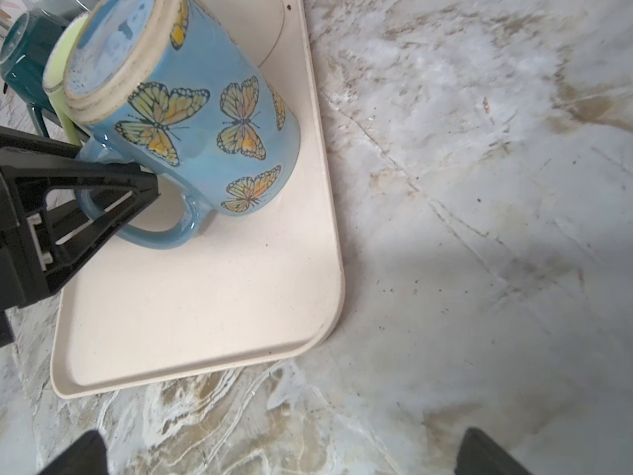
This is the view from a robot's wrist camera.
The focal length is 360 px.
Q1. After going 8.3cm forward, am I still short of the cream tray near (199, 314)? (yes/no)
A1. Yes.

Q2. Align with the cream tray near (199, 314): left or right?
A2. Going by the photo, left.

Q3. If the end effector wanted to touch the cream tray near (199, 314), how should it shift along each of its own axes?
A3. You'd move 5.9cm left, 6.3cm down and 13.8cm forward.

